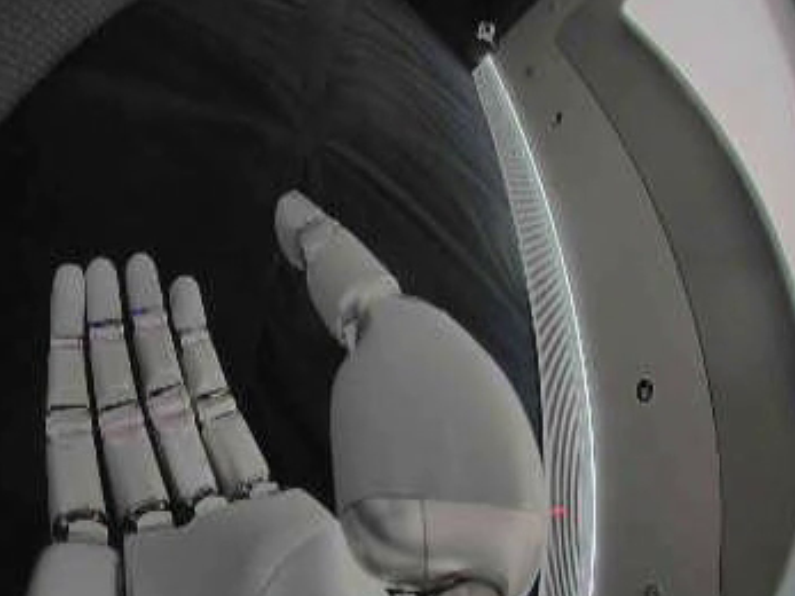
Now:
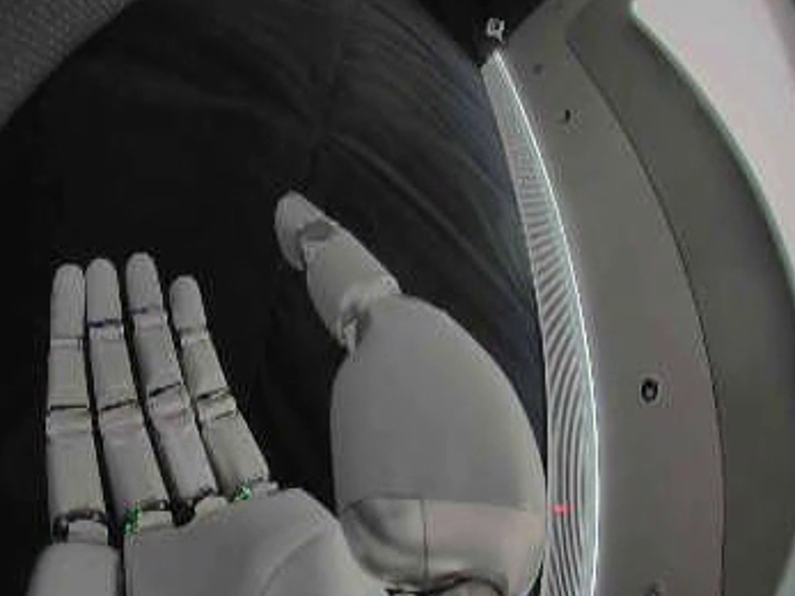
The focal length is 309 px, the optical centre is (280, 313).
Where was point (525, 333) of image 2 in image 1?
[520, 336]
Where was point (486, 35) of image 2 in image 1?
[477, 38]
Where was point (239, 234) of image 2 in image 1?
[231, 244]
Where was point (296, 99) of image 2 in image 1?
[288, 106]
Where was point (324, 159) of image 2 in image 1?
[316, 166]
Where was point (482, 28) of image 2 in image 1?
[473, 31]
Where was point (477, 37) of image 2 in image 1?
[468, 40]
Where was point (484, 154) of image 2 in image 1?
[476, 158]
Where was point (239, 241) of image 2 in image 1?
[231, 251]
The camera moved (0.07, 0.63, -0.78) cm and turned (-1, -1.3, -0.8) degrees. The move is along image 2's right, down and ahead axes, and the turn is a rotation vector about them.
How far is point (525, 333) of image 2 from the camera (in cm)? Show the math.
In image 1: (520, 336)
Lens distortion: too large to triangulate
Estimated depth: about 118.9 cm
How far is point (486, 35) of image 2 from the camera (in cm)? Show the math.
In image 1: (477, 38)
Lens distortion: too large to triangulate
Estimated depth: about 180.8 cm
